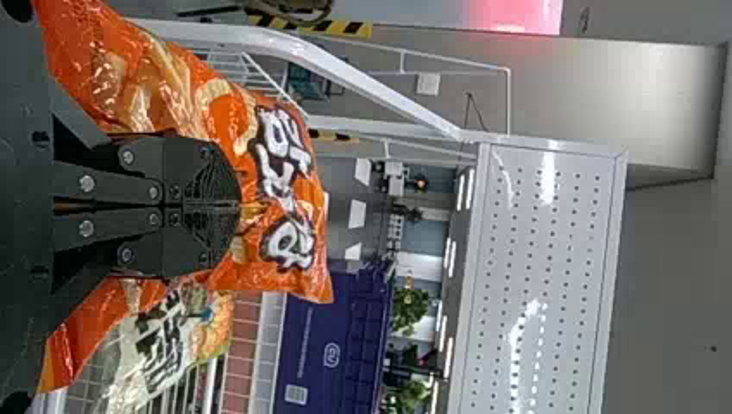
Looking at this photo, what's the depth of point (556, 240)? 49 cm
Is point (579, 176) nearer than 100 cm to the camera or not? Yes
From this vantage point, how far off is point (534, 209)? 49 cm
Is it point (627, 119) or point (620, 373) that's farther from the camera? Point (620, 373)
